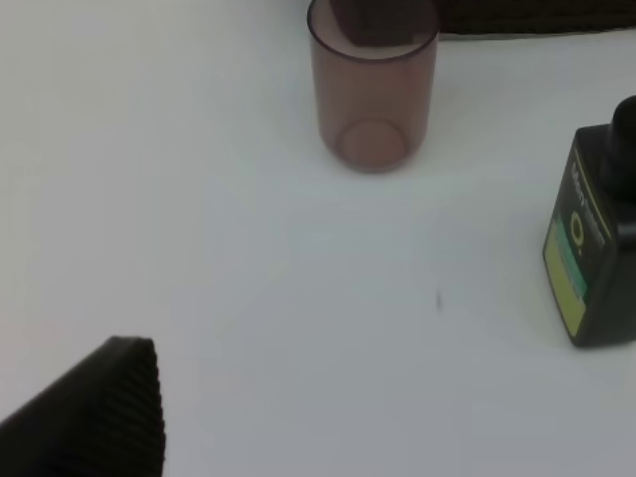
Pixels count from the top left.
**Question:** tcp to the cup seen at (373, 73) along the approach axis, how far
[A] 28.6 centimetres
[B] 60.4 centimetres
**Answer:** A

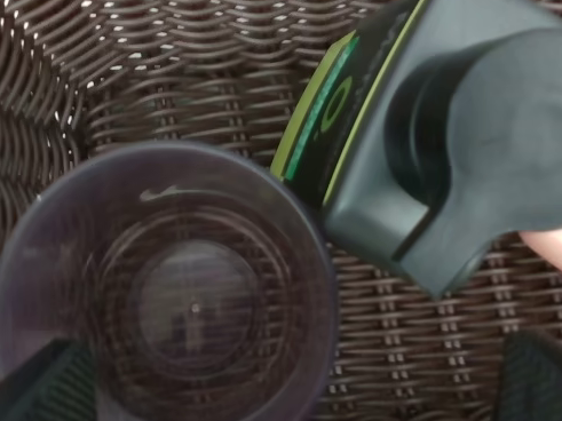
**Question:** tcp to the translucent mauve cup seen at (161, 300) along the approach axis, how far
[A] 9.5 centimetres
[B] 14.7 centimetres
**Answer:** A

